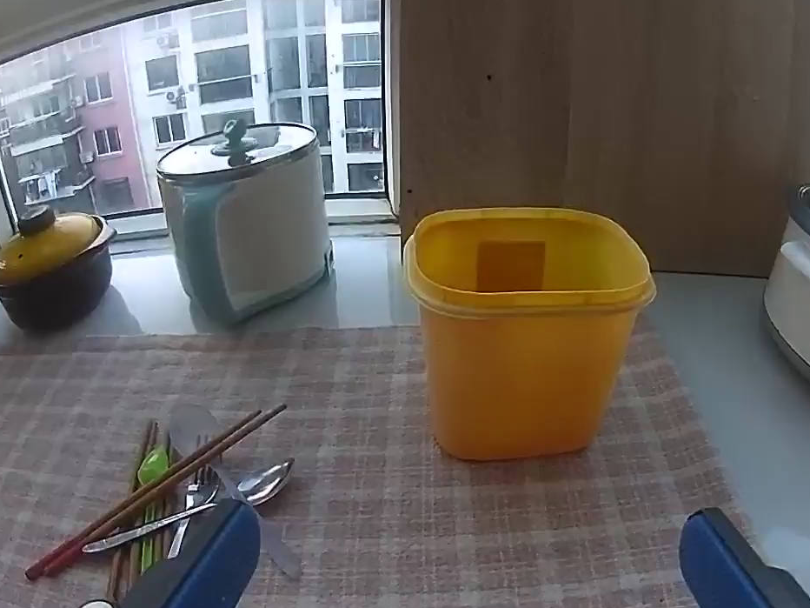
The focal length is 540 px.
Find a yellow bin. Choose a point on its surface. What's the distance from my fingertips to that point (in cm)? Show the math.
Where the fingertips would meet: pixel (469, 500), depth ~ 12.9 cm
Yellow bin: pixel (531, 299), depth ~ 27.4 cm
Forward = object depth - fingertip depth = 27.4 - 12.9 = 14.5 cm
Right of the fingertips ~ 3.3 cm
Down from the fingertips ~ -6.4 cm
Total distance = sqrt(forward**2 + right**2 + down**2) = sqrt(14.5**2 + 3.3**2 + (-6.4)**2) = 16.2 cm
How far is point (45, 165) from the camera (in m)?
0.582
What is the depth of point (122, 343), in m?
0.459
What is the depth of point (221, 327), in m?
0.485
